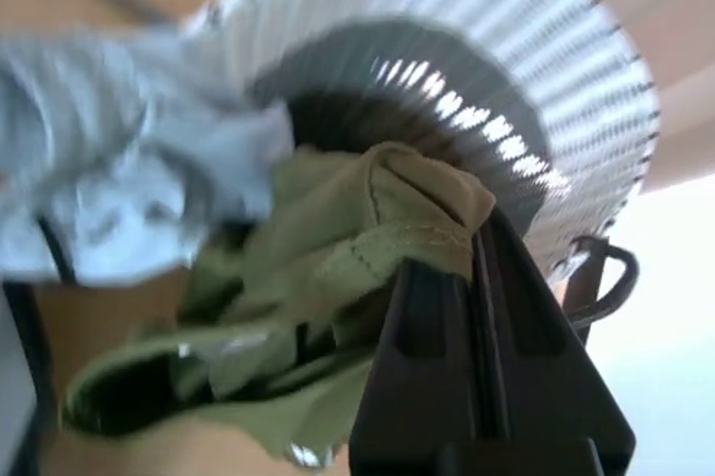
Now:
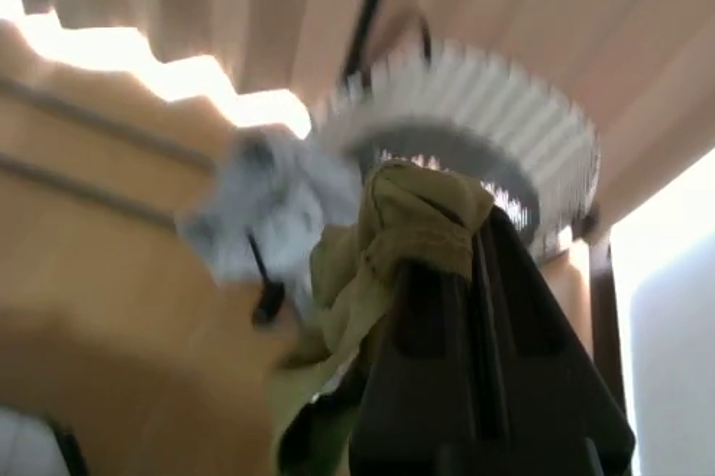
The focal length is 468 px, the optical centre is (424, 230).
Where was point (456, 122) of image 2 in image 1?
[470, 36]
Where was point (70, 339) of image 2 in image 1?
out of view
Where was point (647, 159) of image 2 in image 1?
[698, 129]
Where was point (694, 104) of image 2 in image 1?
out of view
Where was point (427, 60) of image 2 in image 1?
out of view
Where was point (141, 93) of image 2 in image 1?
out of view
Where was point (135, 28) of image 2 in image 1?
out of view
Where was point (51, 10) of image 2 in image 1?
out of view
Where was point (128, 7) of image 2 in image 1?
out of view
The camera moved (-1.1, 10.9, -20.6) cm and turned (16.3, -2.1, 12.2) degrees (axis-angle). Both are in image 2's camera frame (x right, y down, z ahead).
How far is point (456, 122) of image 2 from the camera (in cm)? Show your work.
In image 1: (470, 36)
Lens distortion: small
Corrected for the turn = (470, 36) rotated by (-16.3, 2.1, -12.2) degrees = (458, 171)
Shift in y = 171 − 122 = 49 px
Pixels from centre = 171 − 230 = -59 px
Depth = (focal length × move down − pixels from centre × move ahead) / shift = (468 × 10.9 − (-59) × (-20.6)) / 49 = (5101.2 − 1215.4) / 49 = 3885.8 / 49 = 79.3 cm
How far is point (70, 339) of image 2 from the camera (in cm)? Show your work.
In image 1: out of view, so can't triangulate
Depth by eye ≈ 68.9 cm
